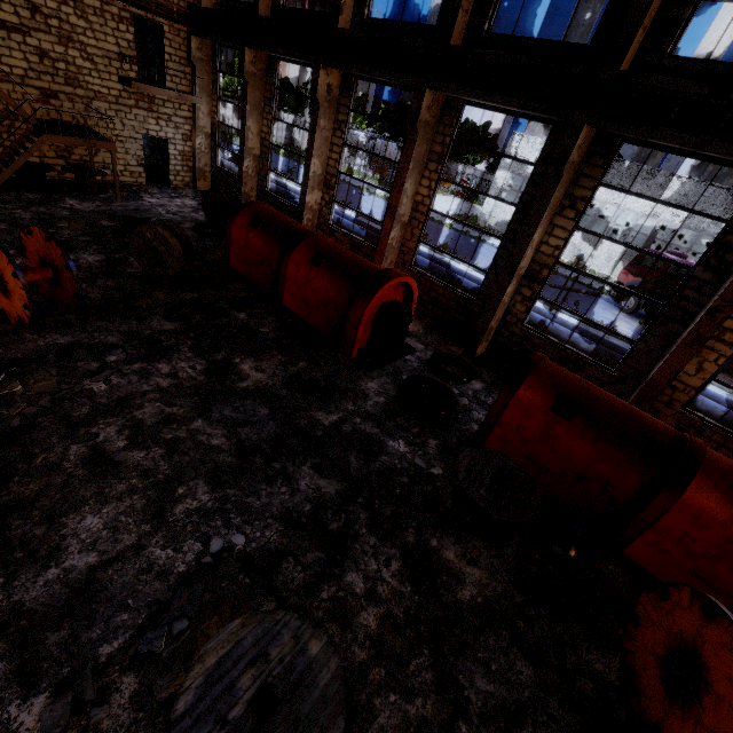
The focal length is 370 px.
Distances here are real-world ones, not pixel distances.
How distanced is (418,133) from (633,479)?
34.6 ft

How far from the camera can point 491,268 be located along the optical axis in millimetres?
11500

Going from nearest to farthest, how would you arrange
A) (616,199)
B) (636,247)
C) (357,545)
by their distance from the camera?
(357,545)
(636,247)
(616,199)

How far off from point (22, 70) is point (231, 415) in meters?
17.0

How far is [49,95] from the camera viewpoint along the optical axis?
14.5 m

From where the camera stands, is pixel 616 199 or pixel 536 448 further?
pixel 616 199

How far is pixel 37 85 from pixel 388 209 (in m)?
14.7

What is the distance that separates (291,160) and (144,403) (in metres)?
41.5

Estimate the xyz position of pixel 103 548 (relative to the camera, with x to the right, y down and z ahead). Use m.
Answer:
(-3.47, 2.40, 4.84)

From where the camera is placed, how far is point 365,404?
859 centimetres

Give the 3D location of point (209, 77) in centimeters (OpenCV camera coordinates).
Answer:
(-761, -1398, 1772)

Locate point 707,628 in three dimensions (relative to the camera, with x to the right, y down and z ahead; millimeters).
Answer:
(3980, 3057, 4281)

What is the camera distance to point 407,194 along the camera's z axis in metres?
12.2

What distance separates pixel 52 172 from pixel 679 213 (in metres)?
36.8

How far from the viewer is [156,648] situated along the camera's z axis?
4.00 m

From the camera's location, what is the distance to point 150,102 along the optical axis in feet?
55.6

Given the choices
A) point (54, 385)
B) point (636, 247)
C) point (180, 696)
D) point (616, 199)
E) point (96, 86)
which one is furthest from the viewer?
point (616, 199)

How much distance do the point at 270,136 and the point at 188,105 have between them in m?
5.50

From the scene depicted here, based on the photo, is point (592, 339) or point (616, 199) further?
point (616, 199)

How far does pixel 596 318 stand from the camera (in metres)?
20.2

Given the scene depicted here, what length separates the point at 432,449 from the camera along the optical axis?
311 inches

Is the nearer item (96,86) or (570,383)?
(570,383)

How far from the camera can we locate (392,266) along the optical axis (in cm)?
1380
